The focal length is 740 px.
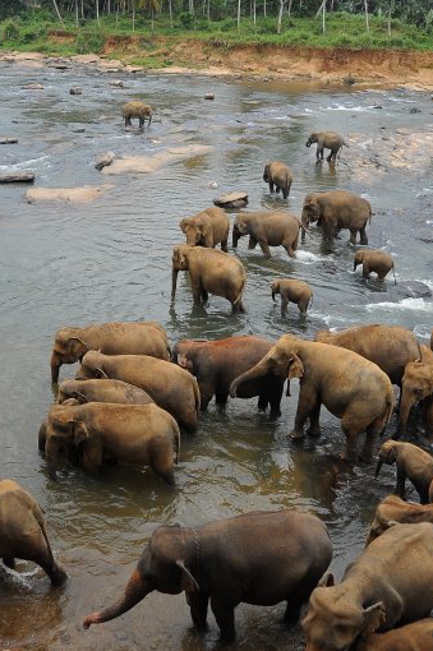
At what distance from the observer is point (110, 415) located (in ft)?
26.2

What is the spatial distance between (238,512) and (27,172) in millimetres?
17643

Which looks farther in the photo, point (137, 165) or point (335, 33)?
point (335, 33)

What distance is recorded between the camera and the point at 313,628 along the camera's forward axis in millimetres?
4952

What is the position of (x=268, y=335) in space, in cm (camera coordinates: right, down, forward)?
(88, 17, 1256)

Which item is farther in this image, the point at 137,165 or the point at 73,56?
the point at 73,56

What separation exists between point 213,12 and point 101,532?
260 ft

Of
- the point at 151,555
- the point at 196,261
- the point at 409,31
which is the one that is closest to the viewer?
the point at 151,555

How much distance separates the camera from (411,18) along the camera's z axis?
223 ft

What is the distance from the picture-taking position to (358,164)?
86.6ft

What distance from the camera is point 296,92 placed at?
47.3 m

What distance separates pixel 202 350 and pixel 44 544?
392 centimetres

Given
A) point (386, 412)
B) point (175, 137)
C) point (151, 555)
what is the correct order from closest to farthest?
1. point (151, 555)
2. point (386, 412)
3. point (175, 137)

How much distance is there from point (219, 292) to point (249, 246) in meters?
3.91

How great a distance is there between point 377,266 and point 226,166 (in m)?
11.5

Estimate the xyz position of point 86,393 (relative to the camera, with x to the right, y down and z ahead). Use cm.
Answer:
(-154, 81, 864)

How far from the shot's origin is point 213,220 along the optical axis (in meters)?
15.5

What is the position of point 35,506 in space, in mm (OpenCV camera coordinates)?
(-1629, 1624, 6520)

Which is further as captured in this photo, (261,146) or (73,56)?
(73,56)

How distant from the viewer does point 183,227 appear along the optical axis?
15.0 meters

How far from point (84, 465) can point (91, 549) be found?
126cm

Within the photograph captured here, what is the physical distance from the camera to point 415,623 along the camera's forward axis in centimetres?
529

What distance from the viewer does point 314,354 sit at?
9135 mm
